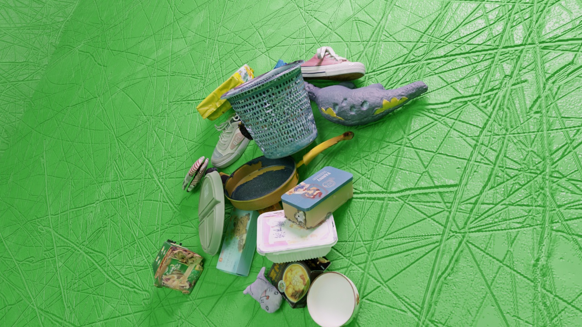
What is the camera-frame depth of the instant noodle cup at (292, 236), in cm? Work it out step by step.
Edge pixels: (256, 236), (337, 236)
Physical size parallel to the image plane ≈ 18.0 cm
Size in the image = 337 − 256 = 81 px
Focal length ≈ 420 px
Distance = focal length × physical size / size in the image = 420 × 18.0 / 81 = 93.3 cm
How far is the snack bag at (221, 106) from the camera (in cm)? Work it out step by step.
Edge pixels: (200, 115), (253, 70)
Physical size parallel to the image plane ≈ 20.9 cm
Size in the image = √((253 − 200)² + (115 − 70)²) = 70 px
Distance = focal length × physical size / size in the image = 420 × 20.9 / 70 = 125.4 cm
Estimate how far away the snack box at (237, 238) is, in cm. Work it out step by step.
Edge pixels: (247, 210), (233, 274)
Physical size parallel to the image plane ≈ 17.2 cm
Size in the image = √((247 − 233)² + (274 − 210)²) = 66 px
Distance = focal length × physical size / size in the image = 420 × 17.2 / 66 = 109.5 cm
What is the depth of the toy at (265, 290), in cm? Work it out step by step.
Edge pixels: (250, 284), (279, 308)
Physical size parallel to the image plane ≈ 9.0 cm
Size in the image = √((279 − 250)² + (308 − 284)²) = 38 px
Distance = focal length × physical size / size in the image = 420 × 9.0 / 38 = 99.5 cm
